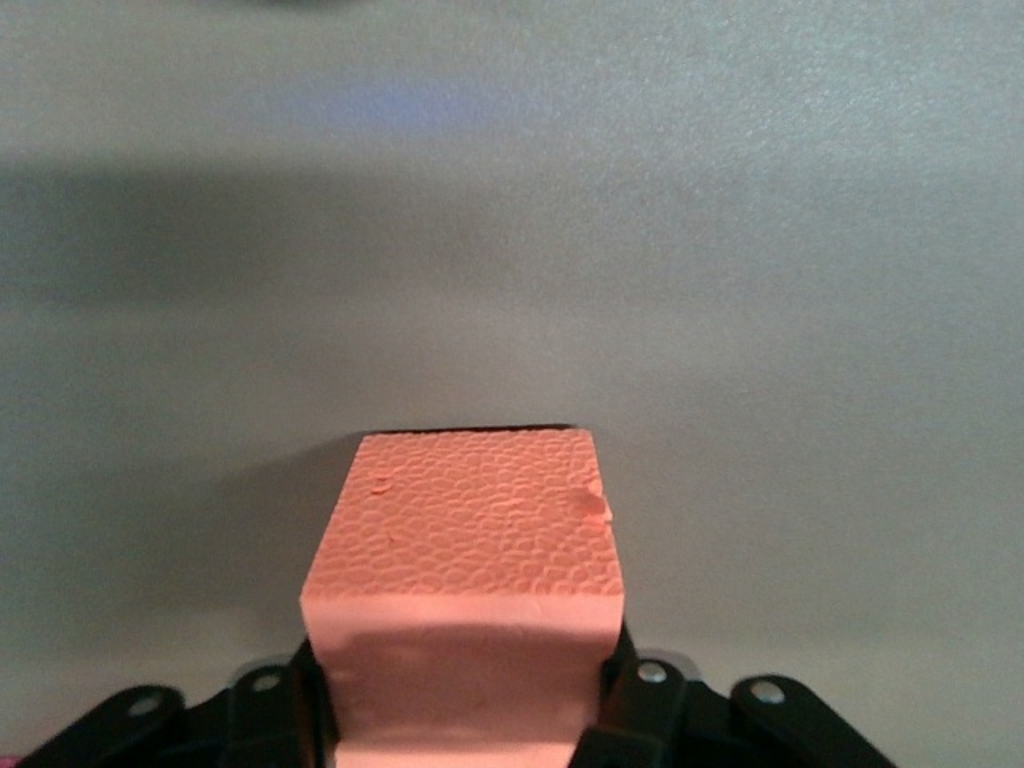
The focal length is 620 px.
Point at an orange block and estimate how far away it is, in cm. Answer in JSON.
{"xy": [464, 591], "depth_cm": 11.0}
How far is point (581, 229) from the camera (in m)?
0.151
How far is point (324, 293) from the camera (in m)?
0.153
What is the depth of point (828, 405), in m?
0.172
